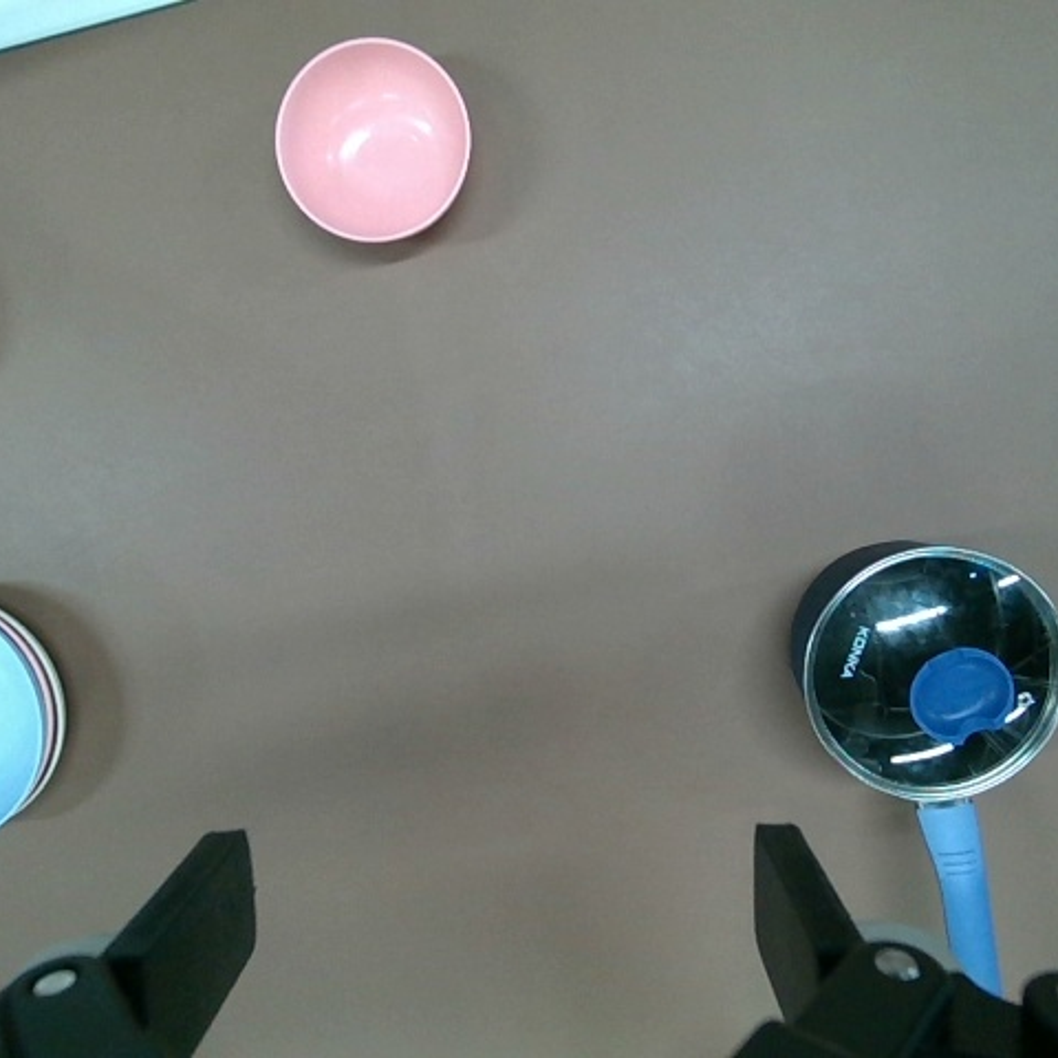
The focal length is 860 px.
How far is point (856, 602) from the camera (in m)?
0.561
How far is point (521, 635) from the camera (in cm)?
66.9
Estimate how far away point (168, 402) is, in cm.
67.2
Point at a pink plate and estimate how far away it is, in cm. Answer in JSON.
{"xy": [371, 122], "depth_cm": 63.1}
